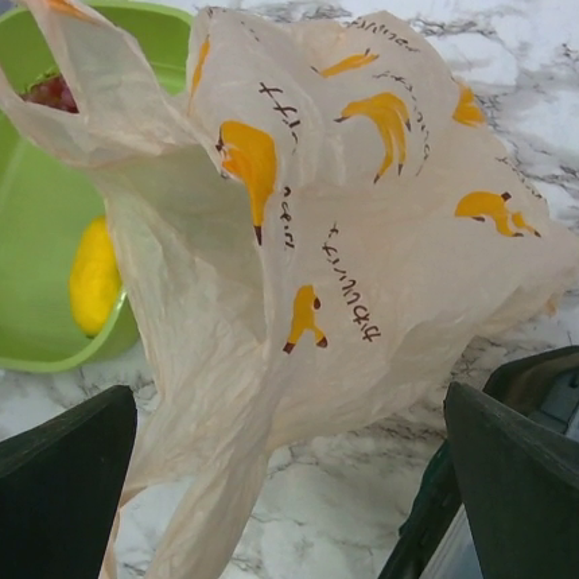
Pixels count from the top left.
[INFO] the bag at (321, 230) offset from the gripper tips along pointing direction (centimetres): 13.1
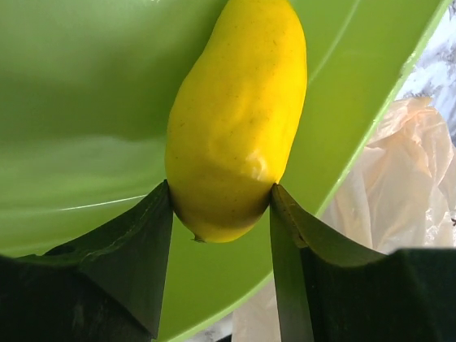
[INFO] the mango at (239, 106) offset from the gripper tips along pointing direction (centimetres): 0.9
